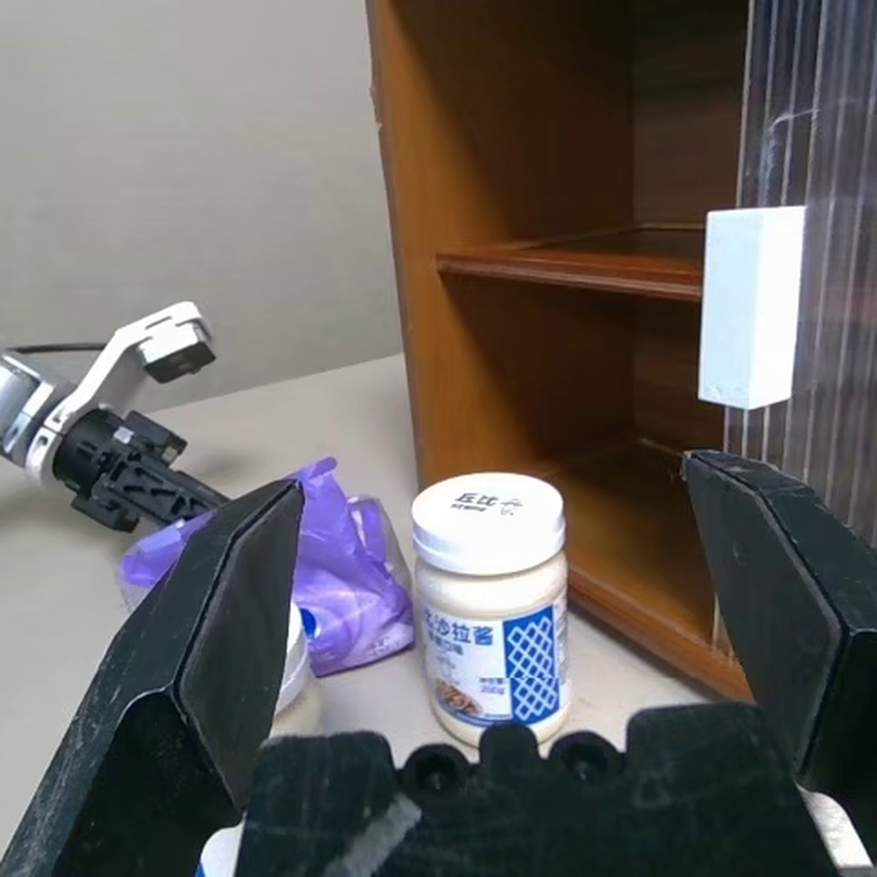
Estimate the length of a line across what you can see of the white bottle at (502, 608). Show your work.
True span ≈ 5.3 cm
Opposite edges: (417, 611), (565, 606)
Span in the image = √((565 - 417)² + (611 - 606)²) = 148 px
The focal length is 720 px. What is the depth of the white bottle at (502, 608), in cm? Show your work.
Distance from the camera = focal length · true span / span in the image = 720 · 5.3 / 148 = 25.8 cm
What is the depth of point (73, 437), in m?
0.41
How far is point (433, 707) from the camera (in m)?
0.27
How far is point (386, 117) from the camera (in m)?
0.36
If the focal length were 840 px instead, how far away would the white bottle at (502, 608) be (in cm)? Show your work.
Distance from the camera = focal length · true span / span in the image = 840 · 5.3 / 148 = 30.1 cm
